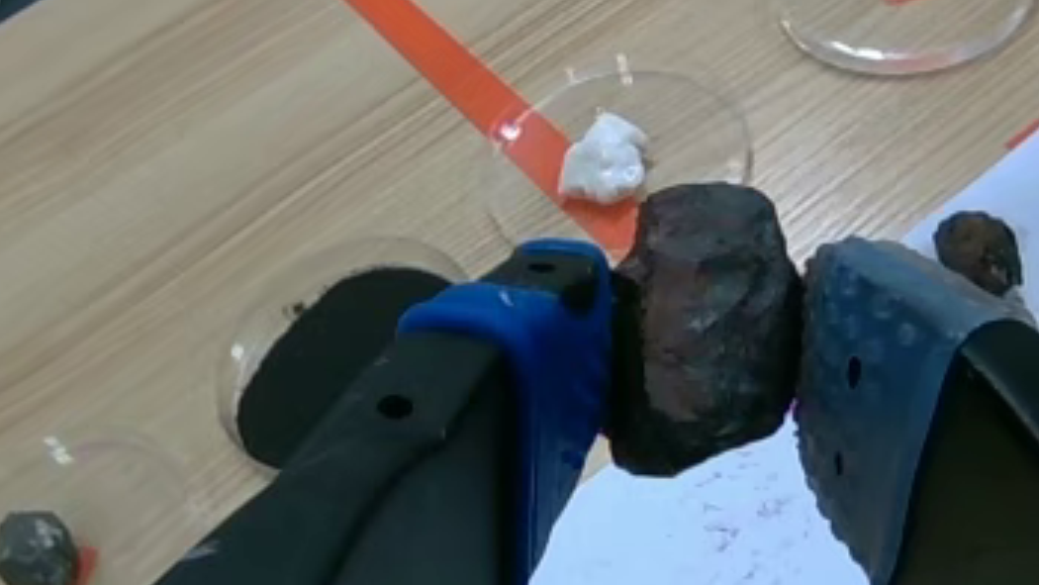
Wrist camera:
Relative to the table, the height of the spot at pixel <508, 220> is 0.000 meters.
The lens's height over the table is 0.288 meters.
